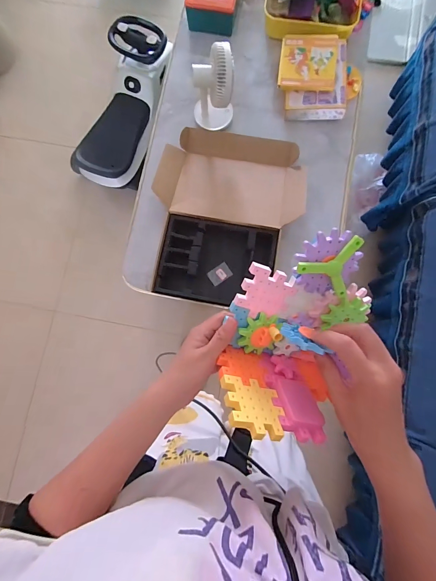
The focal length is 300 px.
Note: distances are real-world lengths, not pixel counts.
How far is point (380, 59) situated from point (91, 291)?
5.616 feet

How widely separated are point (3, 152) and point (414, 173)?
1841 millimetres

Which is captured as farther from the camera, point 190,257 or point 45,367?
point 45,367

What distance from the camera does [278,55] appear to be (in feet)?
3.192

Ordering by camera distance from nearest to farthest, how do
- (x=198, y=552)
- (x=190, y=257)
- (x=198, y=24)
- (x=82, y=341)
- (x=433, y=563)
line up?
(x=198, y=552) → (x=433, y=563) → (x=190, y=257) → (x=198, y=24) → (x=82, y=341)

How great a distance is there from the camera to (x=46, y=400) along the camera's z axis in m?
1.312

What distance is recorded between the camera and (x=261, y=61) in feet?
3.408

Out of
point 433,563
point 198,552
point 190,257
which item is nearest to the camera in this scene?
point 198,552

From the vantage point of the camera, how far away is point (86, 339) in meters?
1.320

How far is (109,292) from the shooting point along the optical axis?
1.324m

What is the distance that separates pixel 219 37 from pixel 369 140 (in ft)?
2.692

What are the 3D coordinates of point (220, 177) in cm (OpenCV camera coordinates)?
(0.7, -38.6, 98.8)

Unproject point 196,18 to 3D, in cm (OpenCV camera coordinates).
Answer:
(-7.9, -98.6, 102.2)

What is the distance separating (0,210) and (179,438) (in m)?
1.527

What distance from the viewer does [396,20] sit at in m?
1.420

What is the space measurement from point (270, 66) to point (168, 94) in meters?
0.378

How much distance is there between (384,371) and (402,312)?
35.91 inches

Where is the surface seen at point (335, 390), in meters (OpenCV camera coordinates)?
(0.116, 0.099, 0.303)

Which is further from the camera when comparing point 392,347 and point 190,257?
point 392,347

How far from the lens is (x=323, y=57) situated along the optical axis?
0.945 meters

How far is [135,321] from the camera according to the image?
1.265 meters

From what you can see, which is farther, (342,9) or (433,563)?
(342,9)

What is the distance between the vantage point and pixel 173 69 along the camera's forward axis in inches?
41.99
